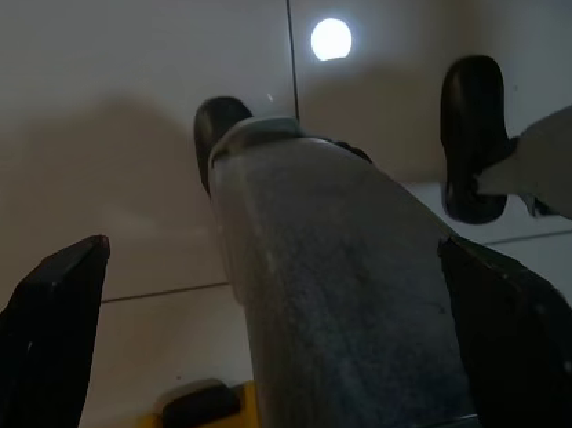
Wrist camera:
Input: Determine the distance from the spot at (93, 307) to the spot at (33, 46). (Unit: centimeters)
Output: Just about 51.6 centimeters.
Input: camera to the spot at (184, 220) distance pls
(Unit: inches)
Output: The depth is 24.0 inches.
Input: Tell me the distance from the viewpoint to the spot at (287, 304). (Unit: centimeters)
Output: Roughly 13.5 centimeters from the viewpoint.
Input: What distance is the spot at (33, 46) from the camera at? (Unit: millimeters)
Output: 529 millimeters.
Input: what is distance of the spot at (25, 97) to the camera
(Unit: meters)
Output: The spot at (25, 97) sits about 0.540 meters away.
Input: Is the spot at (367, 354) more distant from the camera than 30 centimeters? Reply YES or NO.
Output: NO.
